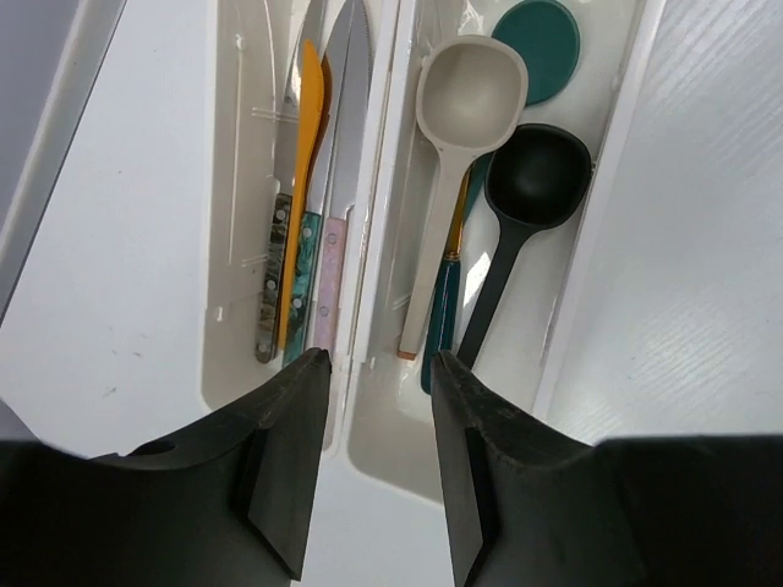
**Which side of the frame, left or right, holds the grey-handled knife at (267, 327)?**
left

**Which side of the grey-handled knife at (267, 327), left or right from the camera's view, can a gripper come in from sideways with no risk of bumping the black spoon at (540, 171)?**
left

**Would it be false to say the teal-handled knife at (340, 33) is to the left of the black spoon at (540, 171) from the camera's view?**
no

